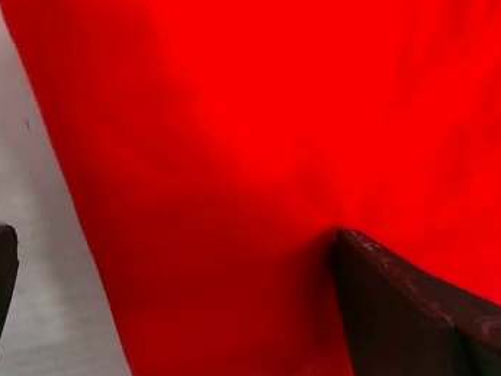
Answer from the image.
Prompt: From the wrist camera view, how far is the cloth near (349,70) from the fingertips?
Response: roughly 6.4 cm

